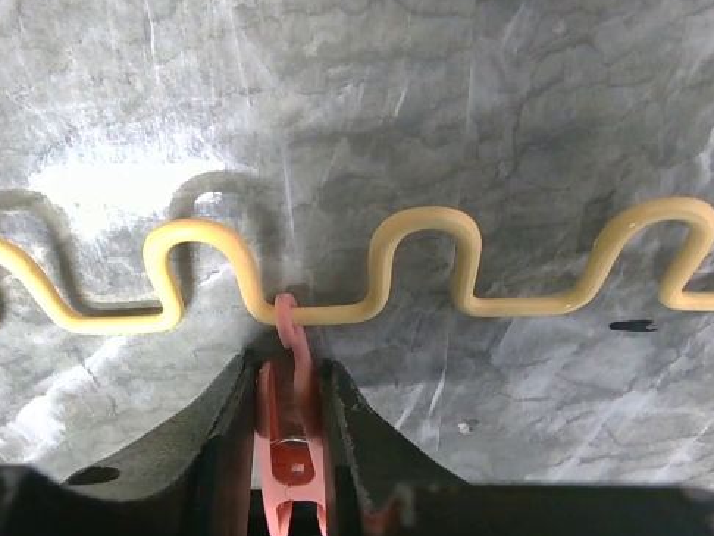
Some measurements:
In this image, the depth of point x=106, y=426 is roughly 15.8 cm.
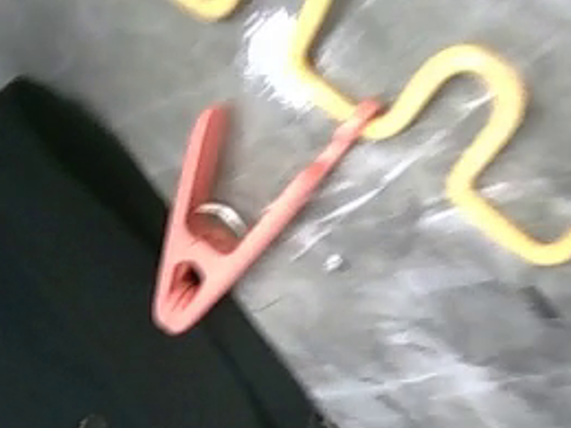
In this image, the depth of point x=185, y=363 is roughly 24.0 cm.
